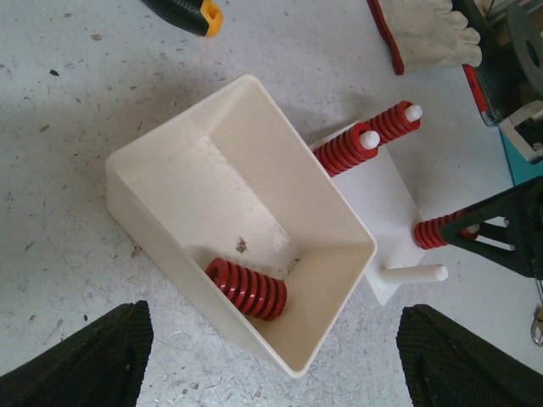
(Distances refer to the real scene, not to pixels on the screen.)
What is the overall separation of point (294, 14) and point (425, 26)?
24.5cm

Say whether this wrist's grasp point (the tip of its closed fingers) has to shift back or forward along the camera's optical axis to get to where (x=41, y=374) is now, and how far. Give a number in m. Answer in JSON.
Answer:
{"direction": "back", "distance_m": 0.040}

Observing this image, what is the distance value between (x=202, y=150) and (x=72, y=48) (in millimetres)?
105

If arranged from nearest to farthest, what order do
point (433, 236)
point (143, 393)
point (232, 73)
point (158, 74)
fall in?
point (143, 393) → point (158, 74) → point (232, 73) → point (433, 236)

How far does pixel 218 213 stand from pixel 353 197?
13.6 cm

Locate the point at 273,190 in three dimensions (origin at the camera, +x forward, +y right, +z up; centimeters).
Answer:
(25.1, -0.2, 1.3)

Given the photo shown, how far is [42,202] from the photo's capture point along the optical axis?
186mm

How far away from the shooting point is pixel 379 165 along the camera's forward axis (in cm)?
34.7

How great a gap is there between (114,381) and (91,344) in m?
0.018

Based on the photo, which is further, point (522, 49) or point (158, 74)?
point (522, 49)

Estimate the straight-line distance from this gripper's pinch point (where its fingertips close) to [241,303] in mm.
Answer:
123

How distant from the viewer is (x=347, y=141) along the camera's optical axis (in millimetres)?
258

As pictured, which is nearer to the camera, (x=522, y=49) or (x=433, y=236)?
(x=433, y=236)

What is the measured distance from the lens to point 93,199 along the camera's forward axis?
20.1 cm

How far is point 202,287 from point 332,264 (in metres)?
0.104

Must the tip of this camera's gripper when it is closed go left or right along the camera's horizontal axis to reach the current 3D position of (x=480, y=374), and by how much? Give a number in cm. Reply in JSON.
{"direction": "right", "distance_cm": 3.6}

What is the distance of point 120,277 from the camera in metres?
0.199

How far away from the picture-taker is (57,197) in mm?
191

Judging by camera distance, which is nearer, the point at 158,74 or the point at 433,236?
the point at 158,74

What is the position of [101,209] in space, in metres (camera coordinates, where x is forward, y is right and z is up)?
(0.202, -0.108, -0.001)

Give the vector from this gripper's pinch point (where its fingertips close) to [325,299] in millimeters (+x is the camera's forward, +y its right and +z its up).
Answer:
(114, 30, -25)

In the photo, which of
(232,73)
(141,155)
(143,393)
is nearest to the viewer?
(141,155)

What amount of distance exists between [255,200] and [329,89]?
165 millimetres

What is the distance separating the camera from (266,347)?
0.163 metres

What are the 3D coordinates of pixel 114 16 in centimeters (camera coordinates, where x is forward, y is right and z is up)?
(23.7, -11.7, 13.8)

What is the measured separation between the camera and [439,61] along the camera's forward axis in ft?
1.538

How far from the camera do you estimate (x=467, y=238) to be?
28.6 centimetres
